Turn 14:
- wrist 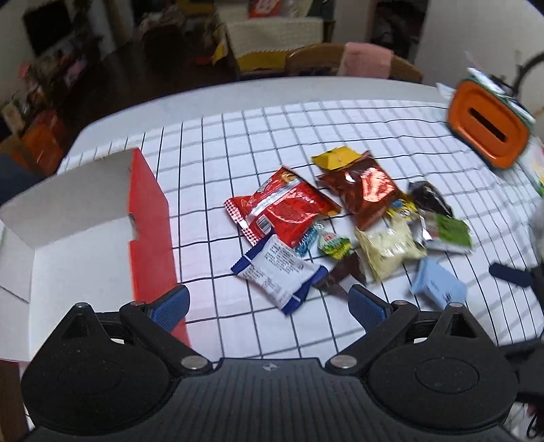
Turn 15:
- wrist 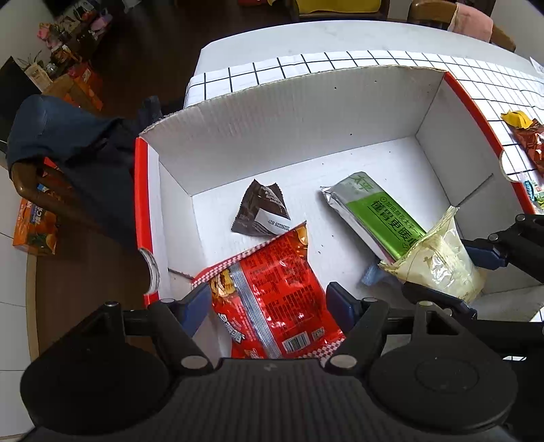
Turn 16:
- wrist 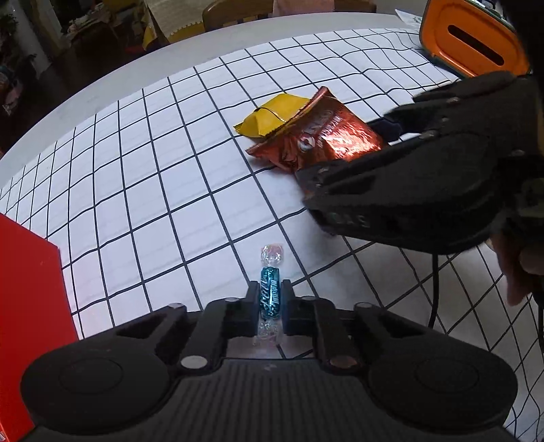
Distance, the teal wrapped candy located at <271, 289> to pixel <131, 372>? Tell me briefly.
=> Approximately 9.2cm.
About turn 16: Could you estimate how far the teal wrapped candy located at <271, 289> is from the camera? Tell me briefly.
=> Approximately 13.6cm.
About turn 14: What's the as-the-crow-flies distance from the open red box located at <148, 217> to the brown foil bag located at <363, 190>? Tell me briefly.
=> Close to 24.3cm.
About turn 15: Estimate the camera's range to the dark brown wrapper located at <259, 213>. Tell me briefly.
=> About 21.5cm.
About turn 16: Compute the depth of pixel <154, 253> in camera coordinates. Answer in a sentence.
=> It's roughly 18.5cm from the lens.
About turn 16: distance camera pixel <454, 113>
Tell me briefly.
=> Estimated at 8.4cm.
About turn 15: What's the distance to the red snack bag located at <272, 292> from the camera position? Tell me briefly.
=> 17.5cm, roughly.
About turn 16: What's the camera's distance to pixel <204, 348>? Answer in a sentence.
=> I'd say 6.6cm.
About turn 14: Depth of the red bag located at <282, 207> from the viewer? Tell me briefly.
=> Somewhere near 29.1cm.
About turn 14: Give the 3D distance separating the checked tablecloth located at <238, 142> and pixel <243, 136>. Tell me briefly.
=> About 1.9cm, straight-line.
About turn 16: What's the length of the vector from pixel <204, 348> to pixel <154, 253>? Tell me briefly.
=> Approximately 13.9cm.
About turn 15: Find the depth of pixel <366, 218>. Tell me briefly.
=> Around 20.0cm.
